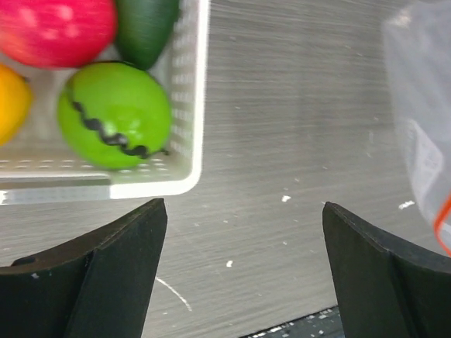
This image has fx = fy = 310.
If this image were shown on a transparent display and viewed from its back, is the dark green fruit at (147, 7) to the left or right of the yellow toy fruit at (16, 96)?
left
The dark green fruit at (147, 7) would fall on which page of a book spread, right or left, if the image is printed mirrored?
right
